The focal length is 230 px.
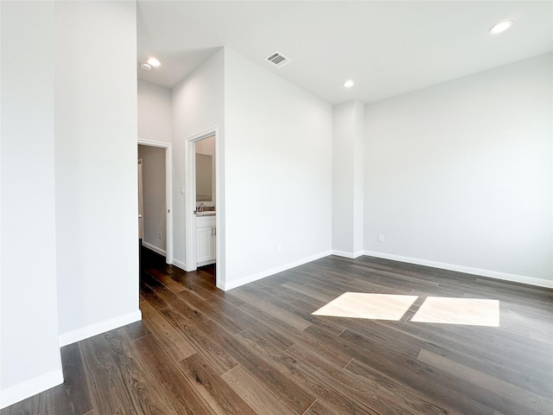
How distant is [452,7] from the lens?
2.24 metres

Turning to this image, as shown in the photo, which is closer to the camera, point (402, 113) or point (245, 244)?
point (245, 244)

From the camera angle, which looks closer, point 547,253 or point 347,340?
point 347,340

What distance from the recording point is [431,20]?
2400mm

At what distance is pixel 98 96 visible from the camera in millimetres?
2010

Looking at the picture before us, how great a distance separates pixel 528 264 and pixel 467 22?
10.3 feet

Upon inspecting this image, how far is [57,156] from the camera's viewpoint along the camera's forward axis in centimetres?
182

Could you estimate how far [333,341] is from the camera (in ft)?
6.35

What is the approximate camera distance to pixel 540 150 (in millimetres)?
3045

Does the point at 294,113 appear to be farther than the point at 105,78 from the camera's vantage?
Yes

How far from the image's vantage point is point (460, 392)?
1.43 m

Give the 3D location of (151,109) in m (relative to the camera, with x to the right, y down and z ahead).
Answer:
(-2.01, -1.58, 3.74)

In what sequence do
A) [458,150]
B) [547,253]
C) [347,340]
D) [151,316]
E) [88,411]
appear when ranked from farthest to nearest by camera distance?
[458,150], [547,253], [151,316], [347,340], [88,411]

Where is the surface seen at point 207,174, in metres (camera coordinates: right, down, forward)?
(-1.44, -0.70, 4.88)

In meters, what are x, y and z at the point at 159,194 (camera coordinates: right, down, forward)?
(-2.35, -0.25, 4.68)

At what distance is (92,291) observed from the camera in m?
2.00

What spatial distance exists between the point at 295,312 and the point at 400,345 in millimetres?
966

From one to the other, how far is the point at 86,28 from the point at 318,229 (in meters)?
4.00

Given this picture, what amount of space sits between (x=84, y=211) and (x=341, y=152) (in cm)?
414

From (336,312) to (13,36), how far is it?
10.4ft

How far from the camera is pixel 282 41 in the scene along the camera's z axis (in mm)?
2754

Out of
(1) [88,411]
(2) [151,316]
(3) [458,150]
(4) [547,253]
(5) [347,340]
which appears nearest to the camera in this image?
(1) [88,411]

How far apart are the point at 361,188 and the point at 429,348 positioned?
3282mm
